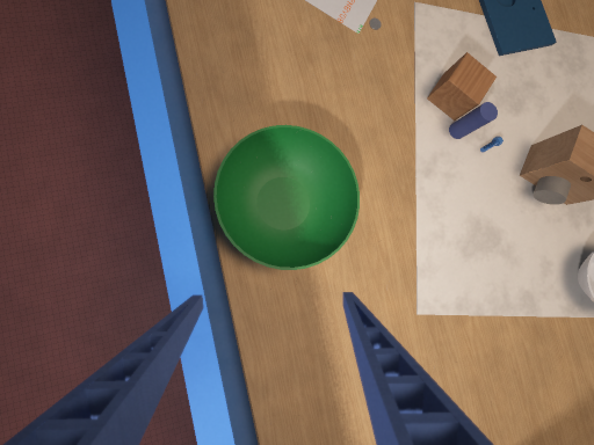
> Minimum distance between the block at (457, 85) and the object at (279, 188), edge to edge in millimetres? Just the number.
184
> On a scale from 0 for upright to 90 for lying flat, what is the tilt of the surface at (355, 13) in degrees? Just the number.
90
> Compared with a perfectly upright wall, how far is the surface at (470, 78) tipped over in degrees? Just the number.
90
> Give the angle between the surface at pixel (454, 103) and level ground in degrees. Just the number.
90
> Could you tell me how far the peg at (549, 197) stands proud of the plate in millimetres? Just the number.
24
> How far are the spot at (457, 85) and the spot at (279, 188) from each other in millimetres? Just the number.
275
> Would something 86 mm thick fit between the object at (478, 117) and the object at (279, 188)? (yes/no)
yes
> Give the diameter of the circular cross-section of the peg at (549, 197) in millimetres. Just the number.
39
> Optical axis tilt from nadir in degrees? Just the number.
13
